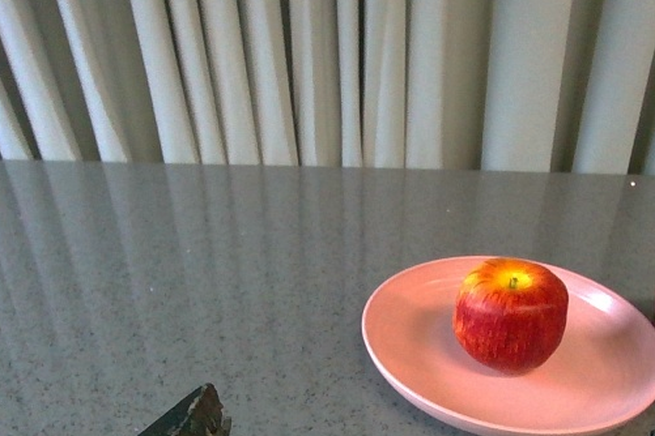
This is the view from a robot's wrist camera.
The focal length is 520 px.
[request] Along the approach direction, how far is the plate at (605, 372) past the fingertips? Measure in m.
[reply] ~0.182m
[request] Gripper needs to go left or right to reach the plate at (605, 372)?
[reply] right
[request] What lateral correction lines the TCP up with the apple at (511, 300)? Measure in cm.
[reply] right by 6.7cm
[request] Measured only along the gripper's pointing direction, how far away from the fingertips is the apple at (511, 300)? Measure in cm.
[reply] ~18.1cm
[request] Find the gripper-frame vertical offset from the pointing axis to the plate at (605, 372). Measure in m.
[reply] down by 0.148m
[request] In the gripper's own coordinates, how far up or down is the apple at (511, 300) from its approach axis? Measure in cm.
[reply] down by 9.3cm
